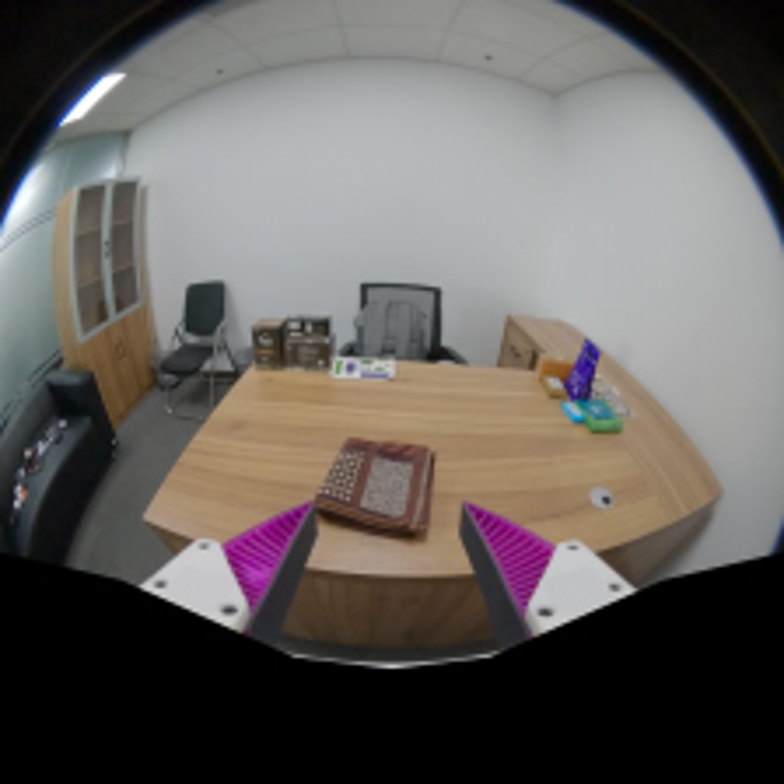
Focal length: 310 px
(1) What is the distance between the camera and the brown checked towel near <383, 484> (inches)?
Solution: Close to 20.1 in.
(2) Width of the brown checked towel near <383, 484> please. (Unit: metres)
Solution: roughly 0.179 m
